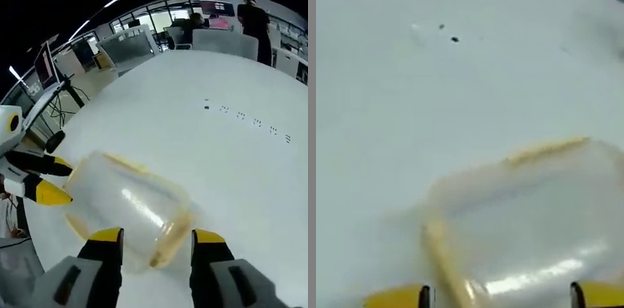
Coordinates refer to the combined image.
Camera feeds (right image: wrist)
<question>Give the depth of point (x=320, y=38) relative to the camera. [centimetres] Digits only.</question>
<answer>27.7</answer>
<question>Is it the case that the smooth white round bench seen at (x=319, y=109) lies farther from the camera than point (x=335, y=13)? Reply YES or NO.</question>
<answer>NO</answer>
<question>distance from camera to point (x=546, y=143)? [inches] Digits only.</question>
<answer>11.1</answer>
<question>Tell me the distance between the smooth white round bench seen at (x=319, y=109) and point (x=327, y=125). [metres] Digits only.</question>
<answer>0.023</answer>
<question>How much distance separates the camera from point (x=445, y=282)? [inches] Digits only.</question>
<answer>7.0</answer>
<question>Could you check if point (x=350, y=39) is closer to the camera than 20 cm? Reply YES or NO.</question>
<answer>NO</answer>
